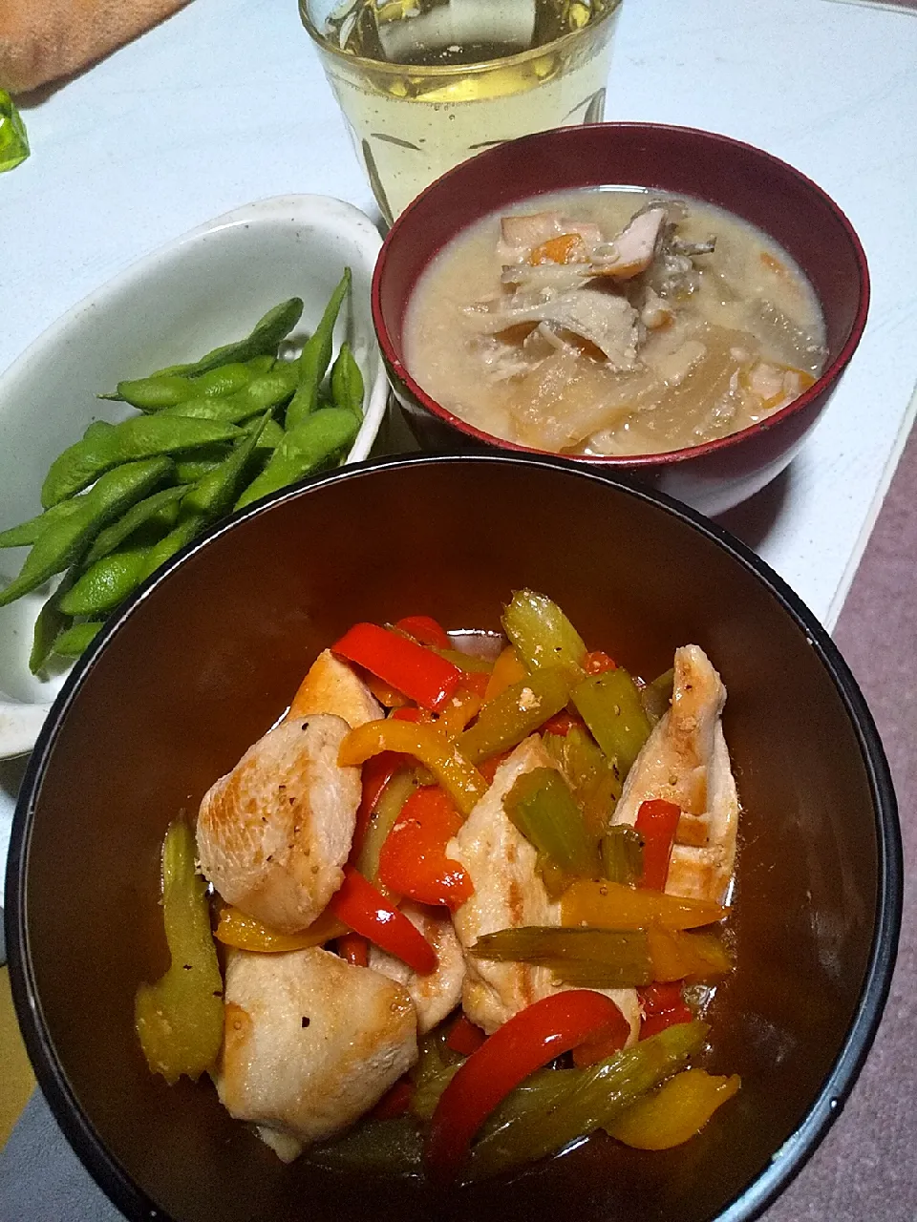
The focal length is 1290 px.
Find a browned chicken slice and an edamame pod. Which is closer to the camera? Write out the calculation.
Browned chicken slice: pixel (507, 901), depth ≈ 23.4 cm
Edamame pod: pixel (127, 450), depth ≈ 30.9 cm
Comparison: 23.4 < 30.9
Answer: browned chicken slice
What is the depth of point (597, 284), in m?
0.291
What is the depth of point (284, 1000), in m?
0.237
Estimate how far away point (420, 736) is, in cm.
25.2
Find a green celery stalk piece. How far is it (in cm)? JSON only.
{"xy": [188, 976], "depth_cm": 24.4}
